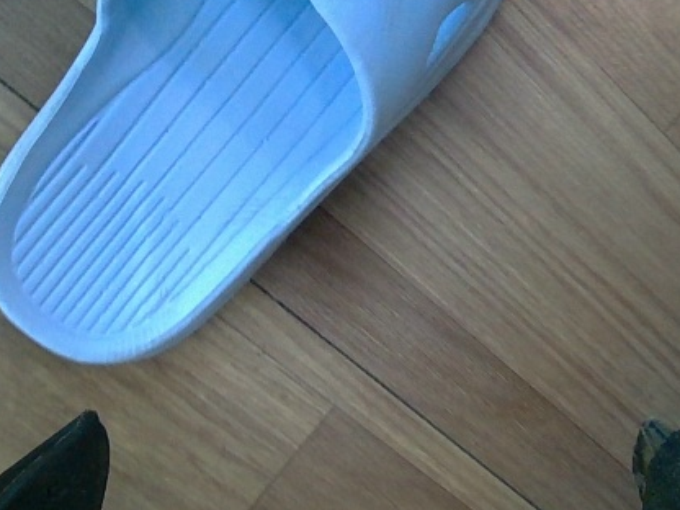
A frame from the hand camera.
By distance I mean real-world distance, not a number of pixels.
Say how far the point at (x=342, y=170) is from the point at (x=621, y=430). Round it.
approx. 16 cm
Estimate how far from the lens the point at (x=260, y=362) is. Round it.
approx. 24 cm
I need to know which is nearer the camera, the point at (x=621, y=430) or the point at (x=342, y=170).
the point at (x=342, y=170)
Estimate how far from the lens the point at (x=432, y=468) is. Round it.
approx. 25 cm
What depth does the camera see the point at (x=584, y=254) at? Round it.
approx. 25 cm
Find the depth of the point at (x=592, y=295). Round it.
approx. 25 cm
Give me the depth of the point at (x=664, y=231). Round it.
approx. 25 cm
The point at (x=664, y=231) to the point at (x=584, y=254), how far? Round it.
approx. 3 cm
